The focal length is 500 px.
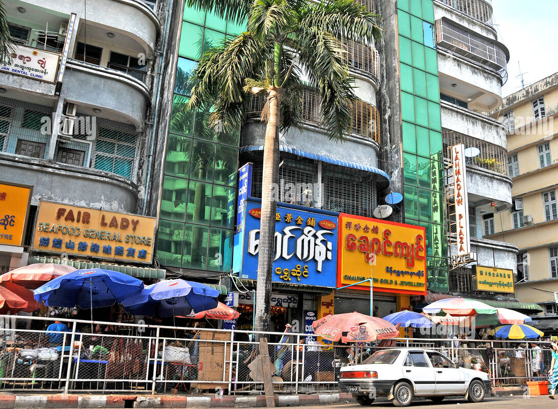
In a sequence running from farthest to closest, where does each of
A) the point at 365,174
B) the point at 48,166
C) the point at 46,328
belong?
1. the point at 365,174
2. the point at 48,166
3. the point at 46,328

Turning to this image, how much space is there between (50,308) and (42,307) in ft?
2.51

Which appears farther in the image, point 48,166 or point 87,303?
point 48,166

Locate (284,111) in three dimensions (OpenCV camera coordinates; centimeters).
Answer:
(21, -339, 1821)

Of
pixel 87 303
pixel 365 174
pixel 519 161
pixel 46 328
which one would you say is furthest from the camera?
pixel 519 161

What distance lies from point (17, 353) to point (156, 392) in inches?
127

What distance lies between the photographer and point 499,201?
1168 inches

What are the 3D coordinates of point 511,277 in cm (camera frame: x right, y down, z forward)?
(1319, 416, 2774)

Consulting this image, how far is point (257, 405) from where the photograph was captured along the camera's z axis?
12.3 m

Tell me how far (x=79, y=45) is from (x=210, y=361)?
1463 centimetres

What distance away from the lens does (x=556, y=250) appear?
1393 inches

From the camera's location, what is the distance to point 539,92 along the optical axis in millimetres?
38493

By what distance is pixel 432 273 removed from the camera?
24.8 meters

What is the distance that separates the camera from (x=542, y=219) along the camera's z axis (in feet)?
120

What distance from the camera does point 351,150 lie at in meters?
23.7

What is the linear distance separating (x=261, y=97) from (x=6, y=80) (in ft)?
32.1

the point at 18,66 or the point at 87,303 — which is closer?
the point at 87,303

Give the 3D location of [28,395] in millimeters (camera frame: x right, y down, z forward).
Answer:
(-5212, 3980, 10470)

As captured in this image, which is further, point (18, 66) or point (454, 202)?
point (454, 202)

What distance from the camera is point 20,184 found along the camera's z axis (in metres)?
16.2

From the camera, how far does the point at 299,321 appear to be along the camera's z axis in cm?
2136

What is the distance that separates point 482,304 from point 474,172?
41.9 ft

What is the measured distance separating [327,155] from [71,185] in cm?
1105
